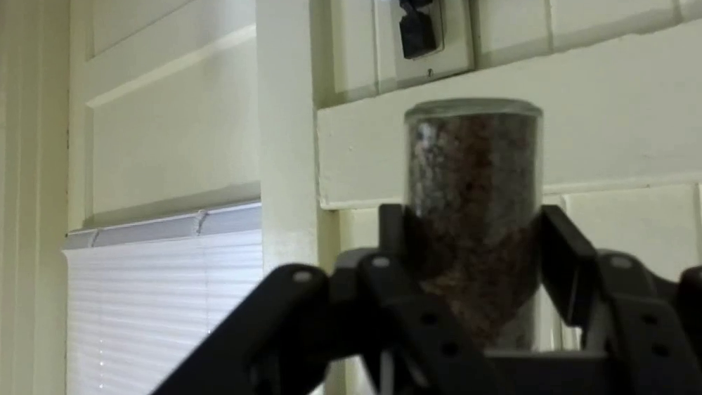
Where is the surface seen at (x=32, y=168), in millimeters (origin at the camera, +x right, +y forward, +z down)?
(-712, 1189, -66)

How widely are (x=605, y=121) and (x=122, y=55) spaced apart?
39.59 inches

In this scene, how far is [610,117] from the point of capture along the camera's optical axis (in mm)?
333

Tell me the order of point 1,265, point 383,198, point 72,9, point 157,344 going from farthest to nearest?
point 72,9 > point 1,265 > point 157,344 > point 383,198

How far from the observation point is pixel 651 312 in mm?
96

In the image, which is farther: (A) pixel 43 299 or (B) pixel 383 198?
(A) pixel 43 299

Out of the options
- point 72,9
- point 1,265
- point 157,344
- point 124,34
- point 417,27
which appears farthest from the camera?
point 72,9

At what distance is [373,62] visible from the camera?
1.570 feet

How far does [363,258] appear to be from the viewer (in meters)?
0.13

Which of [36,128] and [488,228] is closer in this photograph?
[488,228]

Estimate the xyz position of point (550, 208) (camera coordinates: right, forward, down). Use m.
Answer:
(0.061, 0.156, 0.003)

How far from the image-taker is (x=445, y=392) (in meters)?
0.07

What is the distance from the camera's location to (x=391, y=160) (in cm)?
44.7

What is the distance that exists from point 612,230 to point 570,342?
0.08 metres

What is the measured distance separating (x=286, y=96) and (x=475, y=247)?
1.357 ft

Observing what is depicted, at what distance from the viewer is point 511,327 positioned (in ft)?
0.49

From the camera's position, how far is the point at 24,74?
3.928ft

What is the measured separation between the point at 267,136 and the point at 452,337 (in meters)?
0.48

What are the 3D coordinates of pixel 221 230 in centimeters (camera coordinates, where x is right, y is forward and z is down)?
(-19.0, 77.0, 4.9)

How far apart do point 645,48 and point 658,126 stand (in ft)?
0.17

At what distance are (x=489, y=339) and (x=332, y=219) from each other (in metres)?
0.37

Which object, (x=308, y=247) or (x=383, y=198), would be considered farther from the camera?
(x=308, y=247)

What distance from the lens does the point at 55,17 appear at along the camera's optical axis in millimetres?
1244
